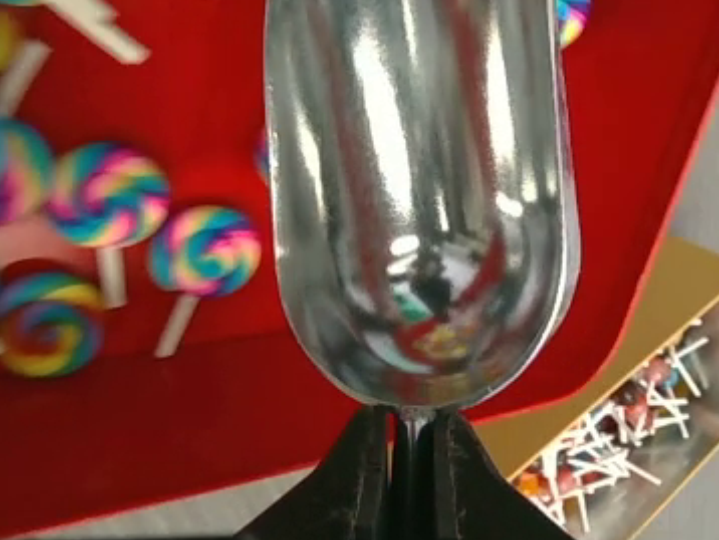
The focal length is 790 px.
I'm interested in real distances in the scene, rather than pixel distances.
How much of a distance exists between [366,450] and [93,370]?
10.9 cm

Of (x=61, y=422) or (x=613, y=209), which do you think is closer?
(x=61, y=422)

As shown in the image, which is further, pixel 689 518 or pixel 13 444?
pixel 689 518

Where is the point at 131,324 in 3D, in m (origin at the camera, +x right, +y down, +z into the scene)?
(-0.058, 0.014, 0.205)

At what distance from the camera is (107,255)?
0.626 feet

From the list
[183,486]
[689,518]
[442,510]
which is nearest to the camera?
[442,510]

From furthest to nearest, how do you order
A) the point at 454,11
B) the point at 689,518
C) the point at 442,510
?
the point at 689,518 > the point at 454,11 > the point at 442,510

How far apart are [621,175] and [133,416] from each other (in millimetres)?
155

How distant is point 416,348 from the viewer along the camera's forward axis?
0.126m

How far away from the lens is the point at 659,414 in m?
0.381

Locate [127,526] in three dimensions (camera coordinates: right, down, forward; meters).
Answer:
(-0.069, 0.077, 0.234)

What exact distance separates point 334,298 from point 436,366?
20 mm

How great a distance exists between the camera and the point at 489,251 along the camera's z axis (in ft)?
0.416

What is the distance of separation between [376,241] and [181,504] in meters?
0.152

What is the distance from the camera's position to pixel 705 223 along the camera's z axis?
1.282ft

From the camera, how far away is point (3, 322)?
183mm

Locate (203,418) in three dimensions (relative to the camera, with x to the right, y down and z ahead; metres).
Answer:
(-0.037, 0.036, 0.192)

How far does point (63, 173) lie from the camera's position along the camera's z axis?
0.177 metres

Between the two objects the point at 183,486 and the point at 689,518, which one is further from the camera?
the point at 689,518

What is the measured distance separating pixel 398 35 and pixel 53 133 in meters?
0.087

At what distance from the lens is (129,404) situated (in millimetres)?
192

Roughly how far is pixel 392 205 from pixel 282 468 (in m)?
0.082

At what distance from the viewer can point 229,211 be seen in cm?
20.8
